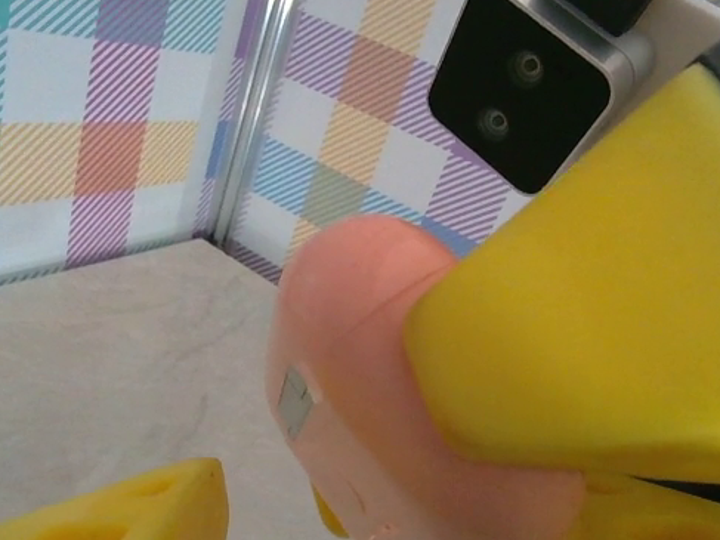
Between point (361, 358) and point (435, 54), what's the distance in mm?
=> 704
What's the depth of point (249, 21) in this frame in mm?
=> 770
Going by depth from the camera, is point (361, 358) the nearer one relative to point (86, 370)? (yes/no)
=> yes
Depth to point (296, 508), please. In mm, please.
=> 477
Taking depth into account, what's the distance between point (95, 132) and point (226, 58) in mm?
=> 212
